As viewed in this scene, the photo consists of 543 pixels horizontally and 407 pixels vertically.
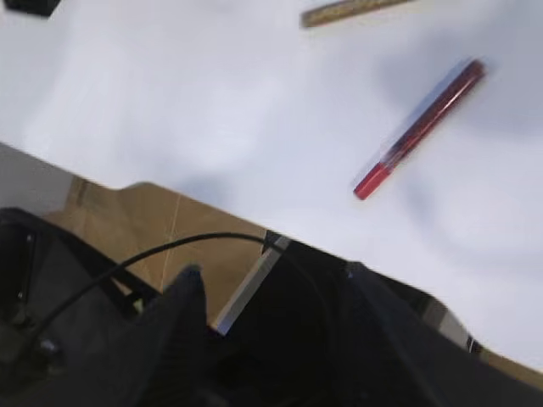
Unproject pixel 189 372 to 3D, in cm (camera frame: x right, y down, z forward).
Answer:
(-2.0, 4.5, 10.1)

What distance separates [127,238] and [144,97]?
1.26m

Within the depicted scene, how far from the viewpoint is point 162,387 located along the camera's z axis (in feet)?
0.26

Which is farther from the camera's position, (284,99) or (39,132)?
(39,132)

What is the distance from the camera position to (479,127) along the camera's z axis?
1.019 ft

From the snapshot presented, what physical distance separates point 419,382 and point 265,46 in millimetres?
361

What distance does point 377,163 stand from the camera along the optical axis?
13.33 inches

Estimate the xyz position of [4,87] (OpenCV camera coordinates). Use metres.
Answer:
(-0.371, -0.138, 0.580)

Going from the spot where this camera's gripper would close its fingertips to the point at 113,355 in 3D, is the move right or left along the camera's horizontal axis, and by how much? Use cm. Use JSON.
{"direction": "left", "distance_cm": 2.7}

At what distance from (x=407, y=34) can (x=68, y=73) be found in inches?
15.91

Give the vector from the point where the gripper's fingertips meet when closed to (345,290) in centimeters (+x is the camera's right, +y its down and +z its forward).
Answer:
(2.0, 0.2, -1.1)

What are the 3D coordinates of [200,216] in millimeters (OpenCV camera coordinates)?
(-250, 99, 1429)

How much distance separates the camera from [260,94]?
0.39 meters

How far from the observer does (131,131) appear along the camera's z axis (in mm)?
474

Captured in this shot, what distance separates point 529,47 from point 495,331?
0.21m

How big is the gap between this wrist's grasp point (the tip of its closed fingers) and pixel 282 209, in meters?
0.27

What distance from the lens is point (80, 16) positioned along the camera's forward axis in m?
0.50

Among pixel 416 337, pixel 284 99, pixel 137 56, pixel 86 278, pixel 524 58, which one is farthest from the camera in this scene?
pixel 86 278

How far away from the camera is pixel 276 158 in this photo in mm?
391

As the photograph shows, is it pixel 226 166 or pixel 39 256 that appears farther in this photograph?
pixel 39 256

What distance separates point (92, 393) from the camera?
0.06m

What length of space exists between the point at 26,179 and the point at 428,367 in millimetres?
1710

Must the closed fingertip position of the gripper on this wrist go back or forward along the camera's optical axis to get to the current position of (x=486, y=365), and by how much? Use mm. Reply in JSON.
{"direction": "back", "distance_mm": 50}

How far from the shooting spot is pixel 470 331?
1.064 ft

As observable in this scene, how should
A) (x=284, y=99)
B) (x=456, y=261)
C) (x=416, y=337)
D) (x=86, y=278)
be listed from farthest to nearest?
(x=86, y=278) → (x=284, y=99) → (x=456, y=261) → (x=416, y=337)

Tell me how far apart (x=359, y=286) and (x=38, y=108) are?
56.8 cm

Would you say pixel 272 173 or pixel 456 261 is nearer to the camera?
pixel 456 261
